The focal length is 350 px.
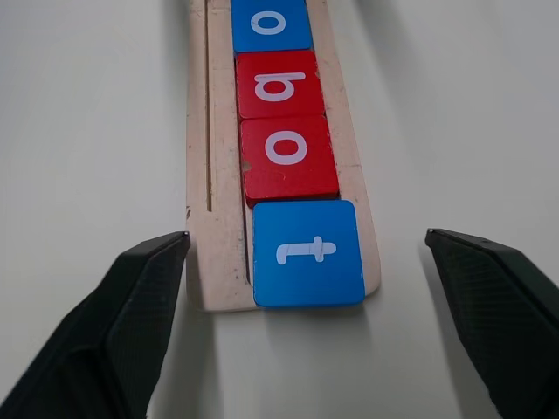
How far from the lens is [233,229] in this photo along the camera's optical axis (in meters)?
0.116

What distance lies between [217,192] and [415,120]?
0.087 m

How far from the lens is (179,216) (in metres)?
0.126

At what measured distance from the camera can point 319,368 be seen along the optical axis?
10.8cm

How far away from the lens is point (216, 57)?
0.141 metres

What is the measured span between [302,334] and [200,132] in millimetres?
81

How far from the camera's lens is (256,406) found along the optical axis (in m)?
0.105

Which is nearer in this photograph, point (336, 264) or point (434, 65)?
point (336, 264)

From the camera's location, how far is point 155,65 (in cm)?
15.0

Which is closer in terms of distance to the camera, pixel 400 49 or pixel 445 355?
pixel 445 355

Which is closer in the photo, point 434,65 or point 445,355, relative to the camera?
point 445,355

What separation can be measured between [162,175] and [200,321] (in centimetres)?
5.7

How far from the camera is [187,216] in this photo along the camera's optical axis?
0.120 metres

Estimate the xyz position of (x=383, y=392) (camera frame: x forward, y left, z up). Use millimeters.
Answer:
(106, -33, -57)

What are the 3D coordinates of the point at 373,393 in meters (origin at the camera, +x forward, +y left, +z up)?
(0.106, -0.030, -0.057)

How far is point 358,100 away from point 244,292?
93 millimetres

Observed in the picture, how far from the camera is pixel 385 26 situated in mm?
160

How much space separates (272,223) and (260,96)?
0.051 metres

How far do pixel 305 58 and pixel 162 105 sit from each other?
2.44 inches

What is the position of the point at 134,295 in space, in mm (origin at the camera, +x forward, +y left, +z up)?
(65, 27, -16)

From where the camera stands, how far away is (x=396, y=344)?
0.362 ft
